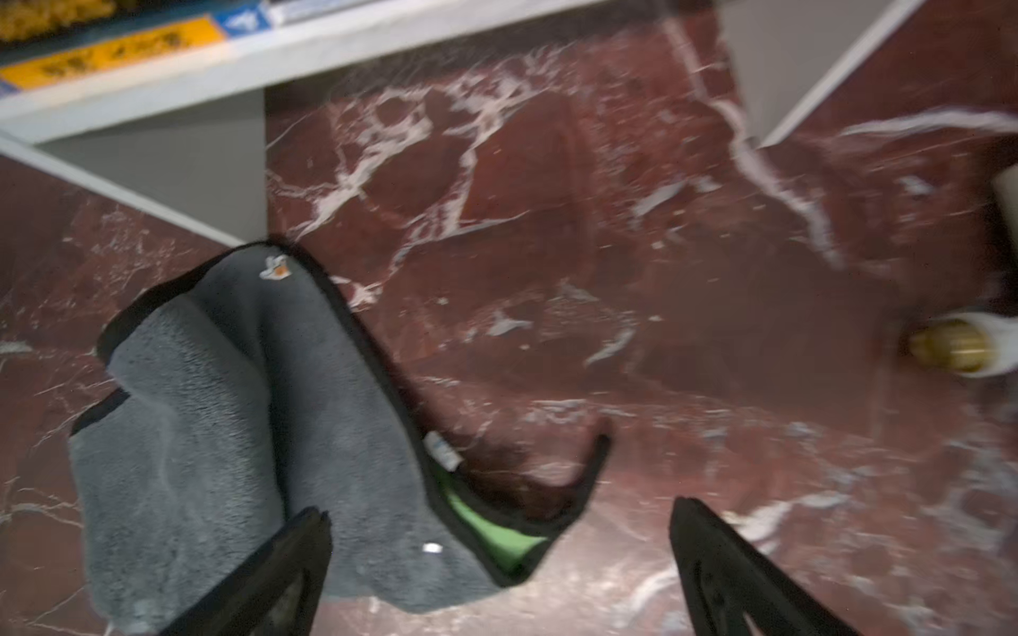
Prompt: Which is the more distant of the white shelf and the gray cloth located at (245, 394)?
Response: The gray cloth.

